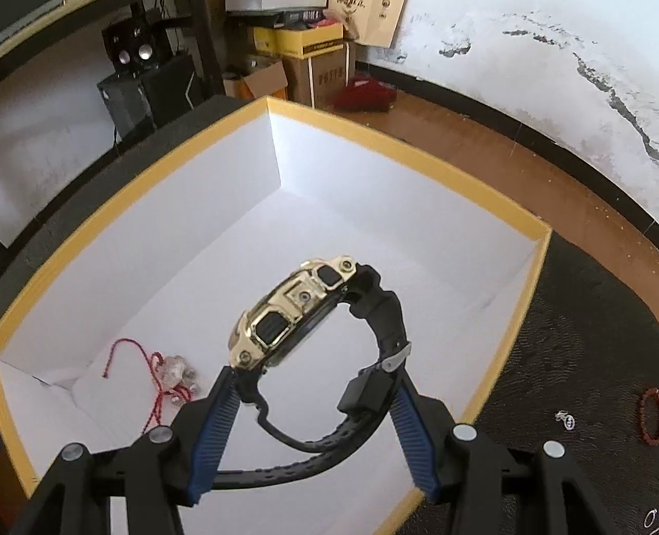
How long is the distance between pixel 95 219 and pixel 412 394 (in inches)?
8.37

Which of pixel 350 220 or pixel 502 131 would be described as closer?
pixel 350 220

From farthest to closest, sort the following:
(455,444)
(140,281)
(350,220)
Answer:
(350,220) > (140,281) > (455,444)

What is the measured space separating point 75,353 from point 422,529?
30.3cm

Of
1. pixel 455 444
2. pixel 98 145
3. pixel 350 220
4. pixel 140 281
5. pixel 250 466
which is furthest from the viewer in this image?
pixel 98 145

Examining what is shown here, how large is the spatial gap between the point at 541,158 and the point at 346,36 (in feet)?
3.257

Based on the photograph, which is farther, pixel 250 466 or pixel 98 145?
pixel 98 145

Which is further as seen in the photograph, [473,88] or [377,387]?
[473,88]

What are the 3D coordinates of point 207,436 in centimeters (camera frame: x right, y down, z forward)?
(-3.4, 4.6, 7.4)

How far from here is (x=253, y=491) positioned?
0.170 meters

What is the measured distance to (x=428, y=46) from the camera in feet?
3.717

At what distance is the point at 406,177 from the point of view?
0.690 feet

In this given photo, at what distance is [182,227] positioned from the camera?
0.246 meters

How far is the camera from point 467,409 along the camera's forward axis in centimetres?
11.3

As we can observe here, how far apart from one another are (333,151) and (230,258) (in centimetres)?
12.8

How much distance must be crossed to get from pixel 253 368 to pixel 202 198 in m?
0.196

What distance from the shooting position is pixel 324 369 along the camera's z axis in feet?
0.721

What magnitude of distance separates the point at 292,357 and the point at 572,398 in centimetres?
24.7

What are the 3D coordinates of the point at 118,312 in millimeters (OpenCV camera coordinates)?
(-179, 35, 225)

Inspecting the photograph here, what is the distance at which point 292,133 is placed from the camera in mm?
255

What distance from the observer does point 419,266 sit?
0.265 m

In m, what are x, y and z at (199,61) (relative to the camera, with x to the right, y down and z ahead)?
(-0.409, -0.683, 0.813)

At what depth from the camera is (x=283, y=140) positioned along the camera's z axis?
0.268m
